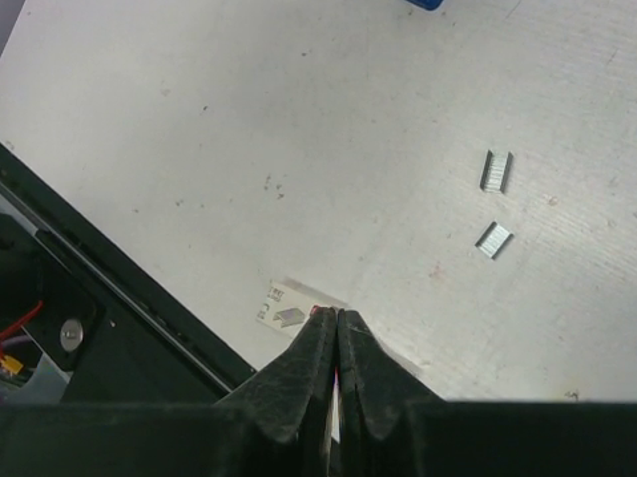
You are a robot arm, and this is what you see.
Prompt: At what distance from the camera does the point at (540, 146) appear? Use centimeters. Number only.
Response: 29.4

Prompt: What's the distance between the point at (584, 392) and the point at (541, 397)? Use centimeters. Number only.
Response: 2.2

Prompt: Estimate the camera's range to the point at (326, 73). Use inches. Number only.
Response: 15.0

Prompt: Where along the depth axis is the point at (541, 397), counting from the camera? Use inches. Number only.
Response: 10.7

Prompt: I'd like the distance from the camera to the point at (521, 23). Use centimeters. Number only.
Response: 31.2

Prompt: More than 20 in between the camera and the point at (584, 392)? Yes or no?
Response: No

